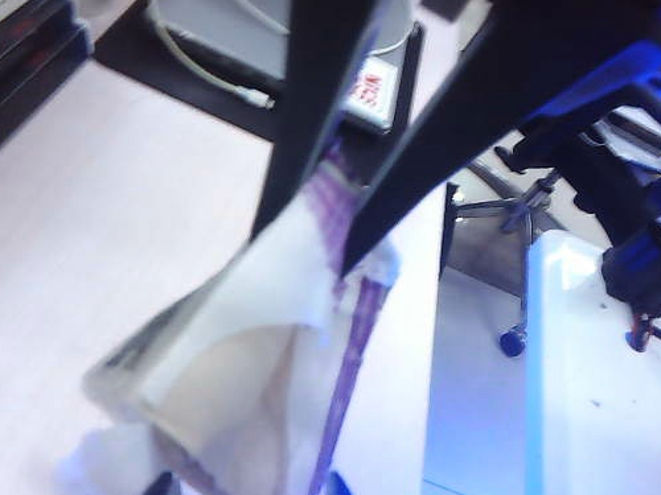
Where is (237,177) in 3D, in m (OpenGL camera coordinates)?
(-0.071, 0.053, -0.452)

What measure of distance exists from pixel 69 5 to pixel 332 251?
1.311 feet

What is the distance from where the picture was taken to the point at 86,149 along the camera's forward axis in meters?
0.41

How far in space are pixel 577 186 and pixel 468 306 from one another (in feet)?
1.76

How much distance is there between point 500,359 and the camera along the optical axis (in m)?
1.64

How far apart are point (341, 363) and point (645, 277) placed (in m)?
0.45

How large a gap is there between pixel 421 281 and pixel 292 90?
1.131 feet

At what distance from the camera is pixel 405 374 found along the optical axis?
1.300 feet

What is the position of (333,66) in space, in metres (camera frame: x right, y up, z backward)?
(0.001, 0.036, -0.120)

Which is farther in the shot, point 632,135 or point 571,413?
point 632,135

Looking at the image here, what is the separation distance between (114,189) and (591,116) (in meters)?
1.01

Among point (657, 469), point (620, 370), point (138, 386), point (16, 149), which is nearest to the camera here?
point (138, 386)

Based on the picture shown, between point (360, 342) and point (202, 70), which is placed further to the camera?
point (202, 70)

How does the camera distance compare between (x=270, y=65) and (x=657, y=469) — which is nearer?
(x=657, y=469)

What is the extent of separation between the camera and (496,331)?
1.69m

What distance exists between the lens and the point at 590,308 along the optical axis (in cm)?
51.6

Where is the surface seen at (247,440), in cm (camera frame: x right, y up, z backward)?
(-1.5, -3.5, -11.0)

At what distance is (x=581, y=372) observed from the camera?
467 mm

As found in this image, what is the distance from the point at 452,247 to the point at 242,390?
175.6 cm

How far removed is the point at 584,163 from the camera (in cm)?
124.6

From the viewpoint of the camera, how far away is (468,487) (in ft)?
4.48

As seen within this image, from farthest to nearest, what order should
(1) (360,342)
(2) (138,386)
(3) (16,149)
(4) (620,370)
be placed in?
(4) (620,370)
(3) (16,149)
(1) (360,342)
(2) (138,386)

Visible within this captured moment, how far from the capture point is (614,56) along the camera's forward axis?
0.11 metres
